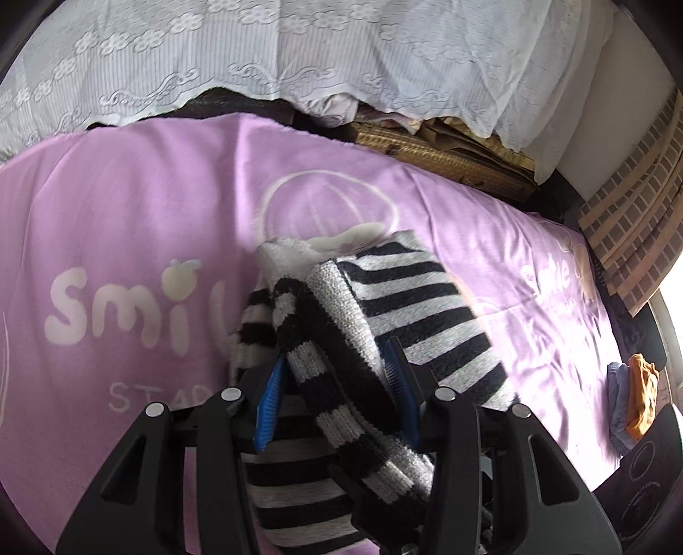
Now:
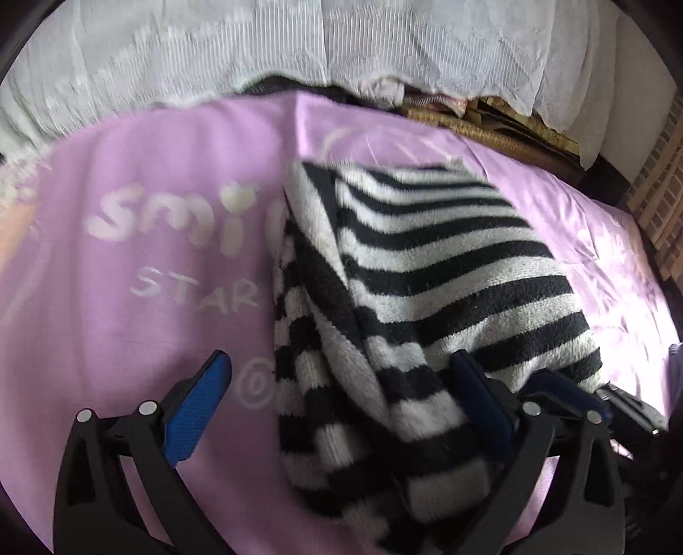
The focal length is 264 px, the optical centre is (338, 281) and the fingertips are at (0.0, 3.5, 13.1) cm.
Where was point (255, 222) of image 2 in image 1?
[198, 310]
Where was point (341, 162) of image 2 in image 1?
[281, 231]
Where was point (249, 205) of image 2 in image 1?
[191, 290]
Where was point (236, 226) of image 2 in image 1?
[182, 319]
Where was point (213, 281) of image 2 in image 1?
[173, 385]
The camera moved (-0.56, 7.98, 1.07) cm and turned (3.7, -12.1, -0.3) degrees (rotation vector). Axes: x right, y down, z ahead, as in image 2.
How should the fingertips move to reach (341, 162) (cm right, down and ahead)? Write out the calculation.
In image 1: (281, 231)
Lens distortion: too large to triangulate
Depth ≈ 24.3 cm
Right of the camera ≈ 0.3 cm
Down from the camera ≈ -11.8 cm
Offset = (right, down, depth) - fingertips = (0.3, -11.8, 24.3) - (0.0, 3.5, 13.1) = (0.3, -15.3, 11.2) cm
Is that point where the fingertips would close? no
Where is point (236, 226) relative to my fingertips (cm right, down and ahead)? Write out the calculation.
In image 1: (182, 319)
Lens distortion: too large to triangulate
Depth ≈ 17.4 cm
Right of the camera ≈ -7.2 cm
Down from the camera ≈ -3.9 cm
Offset = (right, down, depth) - fingertips = (-7.2, -3.9, 17.4) - (0.0, 3.5, 13.1) = (-7.2, -7.4, 4.3) cm
Is that point where the fingertips would close? no
